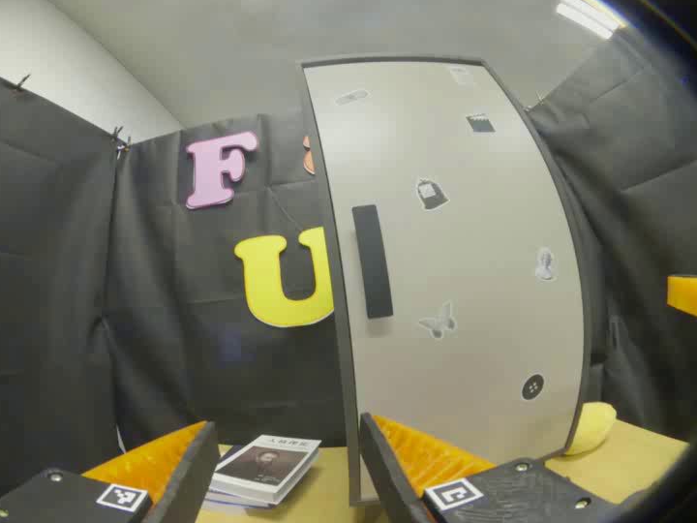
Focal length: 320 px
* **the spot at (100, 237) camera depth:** 96 centimeters
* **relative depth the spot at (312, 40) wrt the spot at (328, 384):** 96 centimeters
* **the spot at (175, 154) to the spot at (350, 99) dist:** 102 centimeters
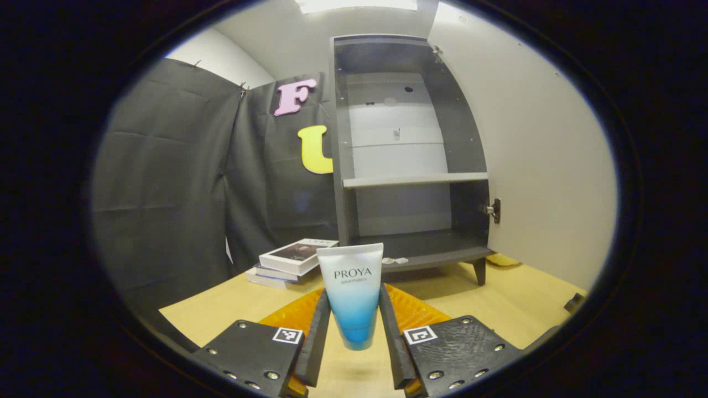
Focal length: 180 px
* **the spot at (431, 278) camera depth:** 49 centimeters
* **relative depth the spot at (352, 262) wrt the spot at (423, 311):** 4 centimeters
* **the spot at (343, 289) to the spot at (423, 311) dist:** 6 centimeters
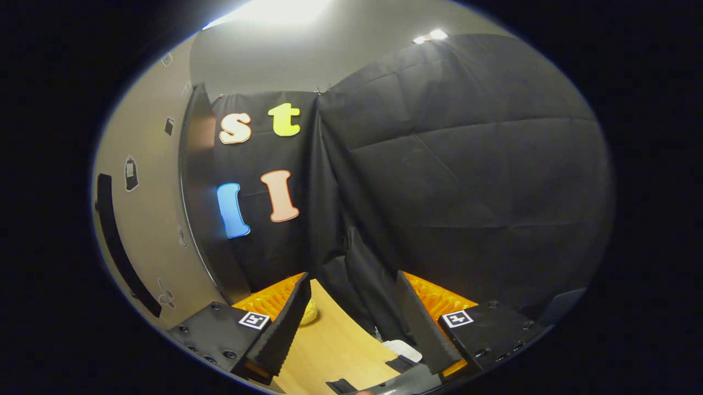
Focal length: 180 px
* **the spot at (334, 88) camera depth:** 91 centimeters
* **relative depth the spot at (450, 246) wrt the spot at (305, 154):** -47 centimeters
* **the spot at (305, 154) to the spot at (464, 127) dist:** 86 centimeters
